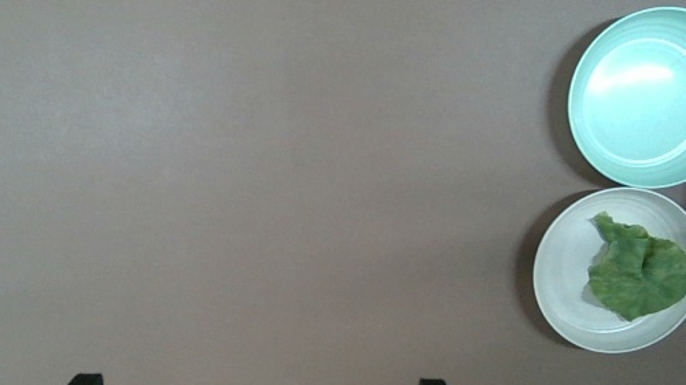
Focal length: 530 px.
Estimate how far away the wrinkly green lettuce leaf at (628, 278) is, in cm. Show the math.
Physical span ≈ 9.5 cm
Opposite edges: (613, 309), (650, 236)
Span in the image = √((650 − 613)² + (309 − 236)²) = 82 px
Distance from the camera = focal length × physical span / span in the image = 530 × 9.5 / 82 = 61.4 cm
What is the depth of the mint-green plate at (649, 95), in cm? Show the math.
Physical span ≈ 19.5 cm
Opposite edges: (648, 10), (648, 187)
Span in the image = 187 − 10 = 177 px
Distance from the camera = focal length × physical span / span in the image = 530 × 19.5 / 177 = 58.4 cm
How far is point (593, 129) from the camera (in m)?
0.60
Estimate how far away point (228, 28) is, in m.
0.60
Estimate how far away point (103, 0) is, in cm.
59.8
